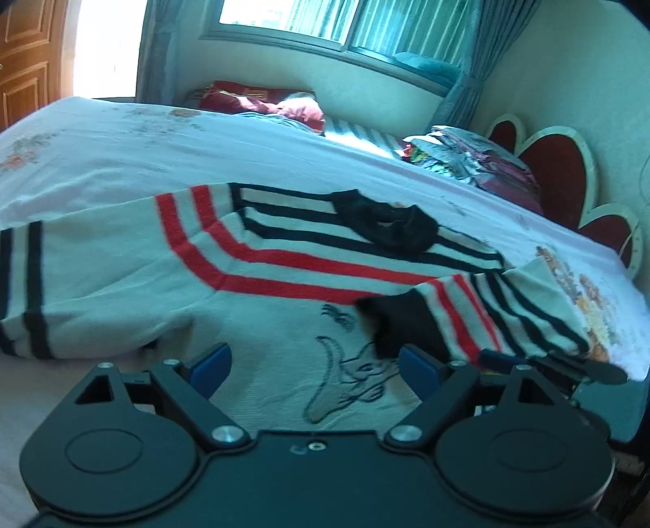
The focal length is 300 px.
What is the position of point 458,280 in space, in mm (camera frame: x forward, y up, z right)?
(313, -5, 157)

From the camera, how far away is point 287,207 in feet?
1.082

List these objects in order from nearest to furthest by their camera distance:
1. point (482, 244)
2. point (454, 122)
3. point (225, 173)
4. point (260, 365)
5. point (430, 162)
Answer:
point (260, 365), point (225, 173), point (482, 244), point (430, 162), point (454, 122)

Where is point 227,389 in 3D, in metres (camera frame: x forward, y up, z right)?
(0.171, -0.070, -0.056)

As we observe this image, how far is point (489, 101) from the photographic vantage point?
5.083ft

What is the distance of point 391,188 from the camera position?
1.495 ft

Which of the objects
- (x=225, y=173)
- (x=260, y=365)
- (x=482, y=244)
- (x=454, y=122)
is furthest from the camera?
(x=454, y=122)

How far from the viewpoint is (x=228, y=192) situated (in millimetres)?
309

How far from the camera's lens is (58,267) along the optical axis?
0.188m

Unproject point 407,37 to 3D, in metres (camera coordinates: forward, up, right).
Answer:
(1.473, 1.564, 0.592)

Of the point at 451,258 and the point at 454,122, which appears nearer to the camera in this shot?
the point at 451,258

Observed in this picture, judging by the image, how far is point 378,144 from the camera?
1.508m

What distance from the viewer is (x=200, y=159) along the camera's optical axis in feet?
1.188

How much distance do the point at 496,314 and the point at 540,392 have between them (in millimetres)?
262

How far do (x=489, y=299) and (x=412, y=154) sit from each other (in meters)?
1.342

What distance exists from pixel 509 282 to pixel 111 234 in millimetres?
464

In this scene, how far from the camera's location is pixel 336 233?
0.324m

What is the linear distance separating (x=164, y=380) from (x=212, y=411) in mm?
23

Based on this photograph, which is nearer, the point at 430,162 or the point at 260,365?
the point at 260,365

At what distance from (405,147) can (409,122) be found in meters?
0.296

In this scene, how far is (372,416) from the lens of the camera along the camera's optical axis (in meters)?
0.190

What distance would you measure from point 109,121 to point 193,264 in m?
0.385

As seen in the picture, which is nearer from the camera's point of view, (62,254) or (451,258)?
(62,254)
